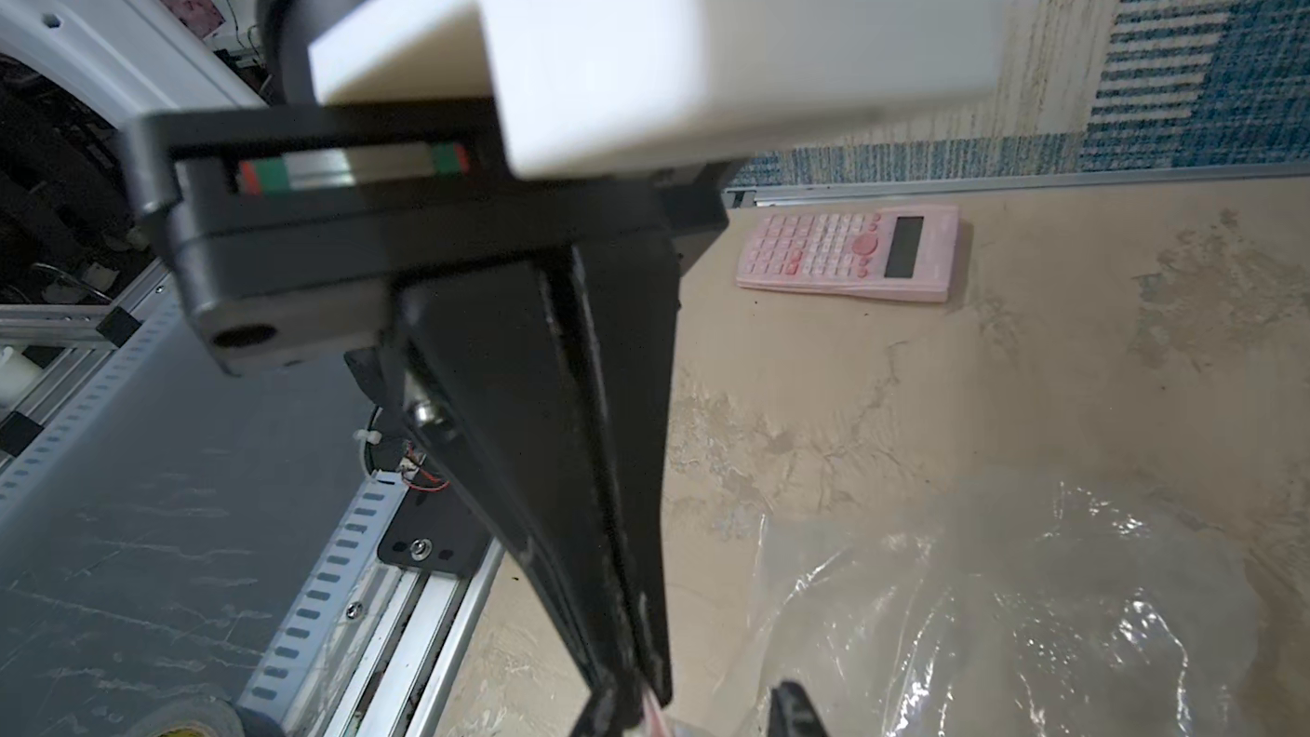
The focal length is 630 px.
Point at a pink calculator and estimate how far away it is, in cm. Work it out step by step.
Pixel: (883, 255)
Opposite edges: (744, 245), (954, 254)
Size in the image = sqrt((954 - 744)^2 + (254 - 245)^2) = 210 px
Actual size: about 15.4 cm
Distance = focal length * actual size / size in the image = 630 * 15.4 / 210 = 46.2 cm
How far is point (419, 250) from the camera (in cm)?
9.0
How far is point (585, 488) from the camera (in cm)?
10.8
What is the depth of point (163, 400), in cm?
55.4
